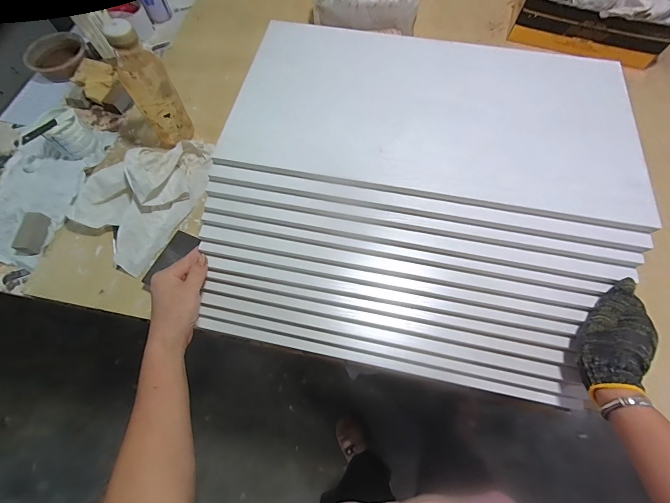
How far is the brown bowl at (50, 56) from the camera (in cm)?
67.1
